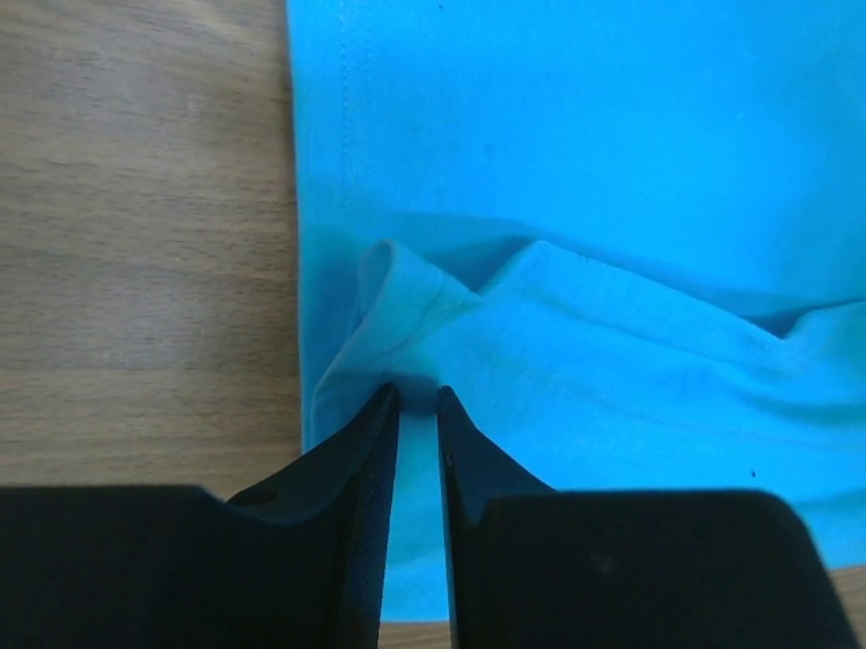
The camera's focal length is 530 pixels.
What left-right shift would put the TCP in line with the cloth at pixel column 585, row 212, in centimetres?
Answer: 4.8 cm to the right
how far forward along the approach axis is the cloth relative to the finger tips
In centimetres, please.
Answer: approx. 3.8 cm
